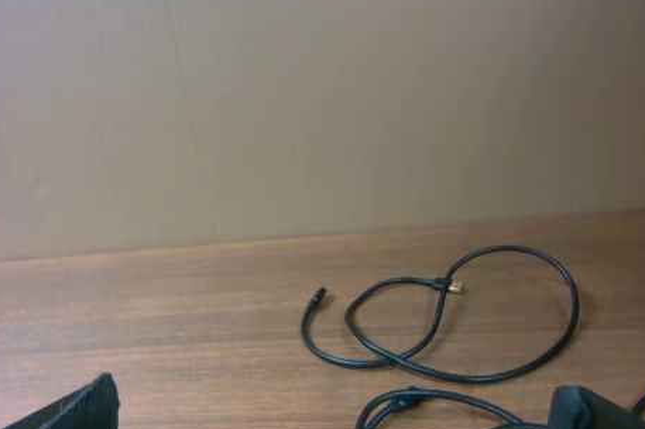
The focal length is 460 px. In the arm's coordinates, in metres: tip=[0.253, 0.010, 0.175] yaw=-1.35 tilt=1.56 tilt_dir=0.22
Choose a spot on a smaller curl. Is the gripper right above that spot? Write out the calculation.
Smaller curl: pixel (415, 395)
Going straight down, the gripper lands: below the image
Gap right in the image ≈ 0.037 m
Gap up in the image ≈ 0.189 m
Image right, in the arm's axes = (cos(yaw), sin(yaw)) = (cos(-1.35), sin(-1.35)) = (0.219, -0.976)
Image up, in the arm's axes = (-sin(yaw), cos(yaw)) = (0.976, 0.219)
Move = gap right × image right + gap up × image up = 0.037 × (0.219, -0.976) + 0.189 × (0.976, 0.219) = (0.193, 0.005) m
New position = tip + move = (0.253, 0.010) + (0.193, 0.005) = (0.446, 0.015) m
Length of the move = √(0.193² + 0.005²) = 0.193 m
Lined up (within 0.02 m)? 0.193 ≥ 0.02, so no
